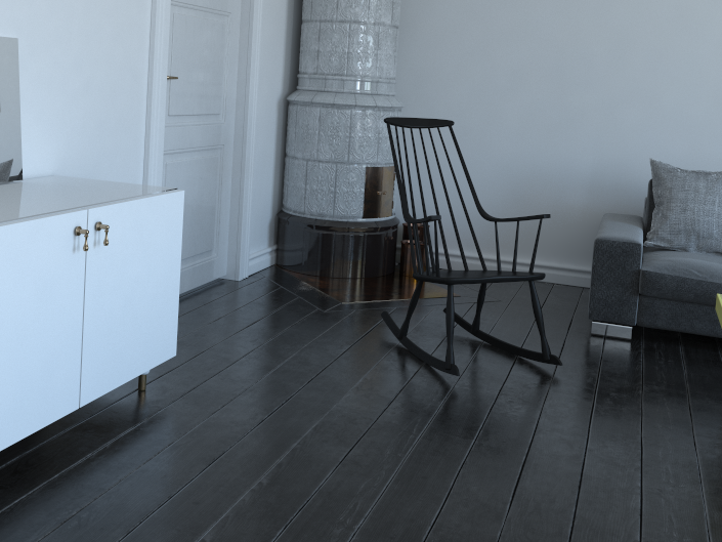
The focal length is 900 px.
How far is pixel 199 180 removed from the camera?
466cm

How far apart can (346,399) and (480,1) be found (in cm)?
309

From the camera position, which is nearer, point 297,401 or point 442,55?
point 297,401

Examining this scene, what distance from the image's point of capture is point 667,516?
2.68m

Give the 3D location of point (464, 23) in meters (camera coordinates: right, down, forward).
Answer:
(0.65, -1.55, 5.54)

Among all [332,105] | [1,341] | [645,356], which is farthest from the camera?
[332,105]

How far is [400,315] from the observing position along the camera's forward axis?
15.2 ft

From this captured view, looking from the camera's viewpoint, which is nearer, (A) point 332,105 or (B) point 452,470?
(B) point 452,470

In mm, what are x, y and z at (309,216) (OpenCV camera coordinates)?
(-304, -322, 5353)

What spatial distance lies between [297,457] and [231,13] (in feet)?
9.00

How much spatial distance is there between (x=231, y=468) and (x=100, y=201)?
5.67 meters

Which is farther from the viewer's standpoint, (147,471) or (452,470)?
(452,470)

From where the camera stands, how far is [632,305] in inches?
174

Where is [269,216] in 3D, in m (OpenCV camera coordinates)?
(-0.56, -0.33, 5.51)

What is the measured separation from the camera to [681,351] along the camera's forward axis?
14.5 ft

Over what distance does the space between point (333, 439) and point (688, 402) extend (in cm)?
154

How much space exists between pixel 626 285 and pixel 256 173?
7.01 ft

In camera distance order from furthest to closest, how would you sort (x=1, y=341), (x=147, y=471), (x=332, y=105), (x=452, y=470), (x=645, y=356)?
(x=332, y=105)
(x=645, y=356)
(x=452, y=470)
(x=147, y=471)
(x=1, y=341)

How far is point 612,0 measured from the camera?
526cm

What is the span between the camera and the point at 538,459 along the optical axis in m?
3.00

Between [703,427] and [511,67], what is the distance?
2.80 m

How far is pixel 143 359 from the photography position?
3135 millimetres

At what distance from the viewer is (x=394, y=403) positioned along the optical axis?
11.2ft
